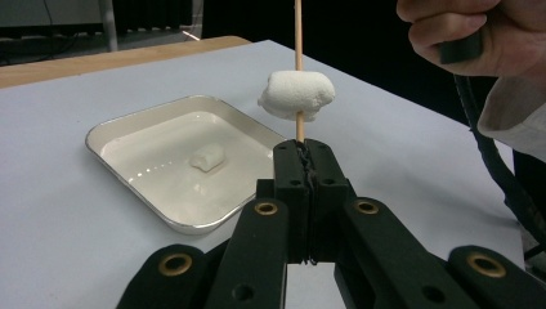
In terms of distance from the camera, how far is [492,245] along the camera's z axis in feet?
0.863

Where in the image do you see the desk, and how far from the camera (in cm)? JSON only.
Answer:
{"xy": [52, 213], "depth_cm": 19.5}

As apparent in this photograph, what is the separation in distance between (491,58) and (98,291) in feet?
0.937

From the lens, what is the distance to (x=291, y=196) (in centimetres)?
8.0

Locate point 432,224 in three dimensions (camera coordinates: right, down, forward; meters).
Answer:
(0.153, 0.067, 0.268)

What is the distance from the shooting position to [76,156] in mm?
240

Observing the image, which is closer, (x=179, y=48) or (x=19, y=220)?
(x=19, y=220)

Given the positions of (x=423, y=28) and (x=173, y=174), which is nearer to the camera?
(x=423, y=28)

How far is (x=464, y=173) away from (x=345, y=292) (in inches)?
14.30

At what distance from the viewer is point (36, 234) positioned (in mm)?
180

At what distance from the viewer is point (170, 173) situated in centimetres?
24.6

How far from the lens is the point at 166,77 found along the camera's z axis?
38.5 centimetres

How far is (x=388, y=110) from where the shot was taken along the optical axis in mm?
460

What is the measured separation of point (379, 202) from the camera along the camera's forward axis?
7.7 cm

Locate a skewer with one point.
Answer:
(298,39)

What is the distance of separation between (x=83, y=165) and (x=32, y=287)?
104 millimetres

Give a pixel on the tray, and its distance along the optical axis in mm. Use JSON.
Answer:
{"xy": [116, 129], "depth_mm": 262}

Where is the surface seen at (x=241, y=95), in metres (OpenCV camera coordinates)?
(-0.044, -0.082, 0.391)

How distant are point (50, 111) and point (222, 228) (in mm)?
220

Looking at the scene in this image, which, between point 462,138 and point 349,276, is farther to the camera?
point 462,138
